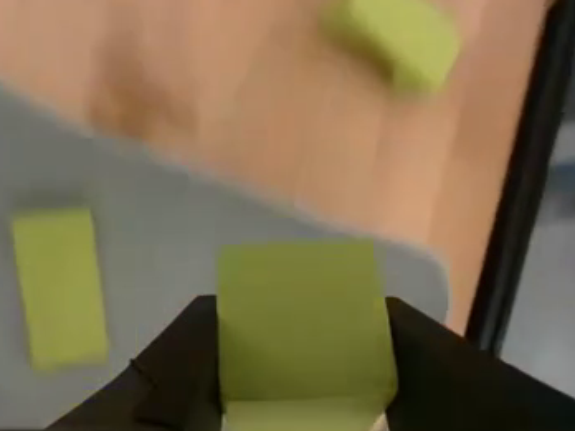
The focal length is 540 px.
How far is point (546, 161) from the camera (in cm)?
33.4
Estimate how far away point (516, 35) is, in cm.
30.8
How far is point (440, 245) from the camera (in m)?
0.31
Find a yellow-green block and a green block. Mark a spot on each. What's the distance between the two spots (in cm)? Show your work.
Yellow-green block: at (55, 250), depth ~ 20.2 cm
Green block: at (304, 334), depth ~ 9.3 cm
Difference in the image plane ~ 8.3 cm
Depth difference = 20.2 - 9.3 = 10.9 cm
Total distance = sqrt(difference in the image plane**2 + depth difference**2) = sqrt(8.3**2 + 10.9**2) = 13.7 cm
